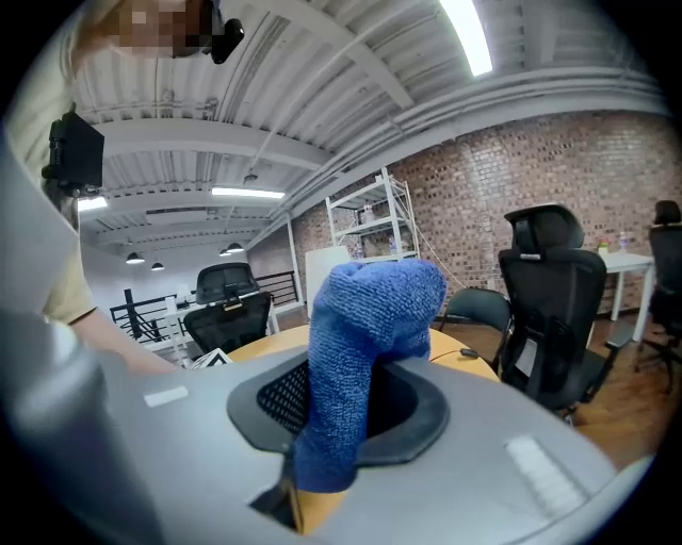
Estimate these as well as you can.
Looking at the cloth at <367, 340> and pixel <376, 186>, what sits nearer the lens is the cloth at <367, 340>.
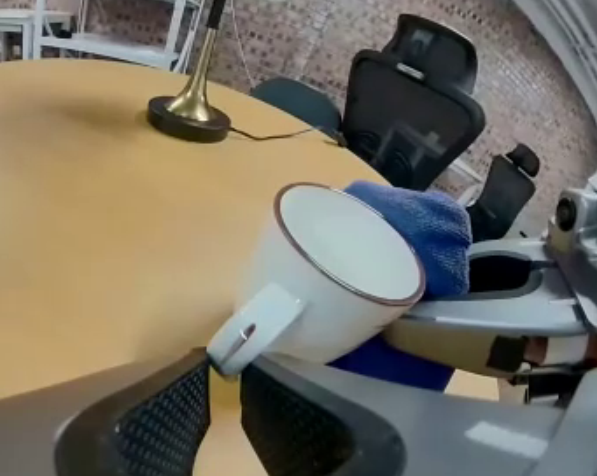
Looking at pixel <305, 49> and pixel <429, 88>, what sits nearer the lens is pixel <429, 88>.
